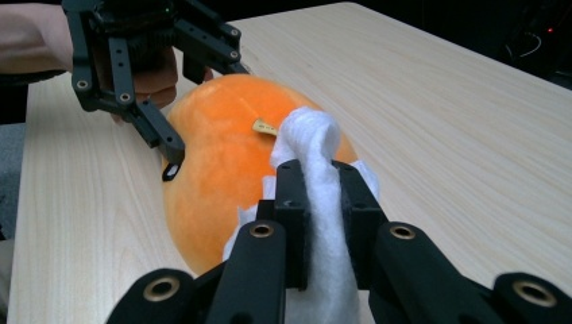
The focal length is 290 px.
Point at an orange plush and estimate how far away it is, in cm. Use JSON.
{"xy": [215, 186], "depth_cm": 13.2}
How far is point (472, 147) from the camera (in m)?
0.292
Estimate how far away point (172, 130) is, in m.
0.168
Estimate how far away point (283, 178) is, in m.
0.089
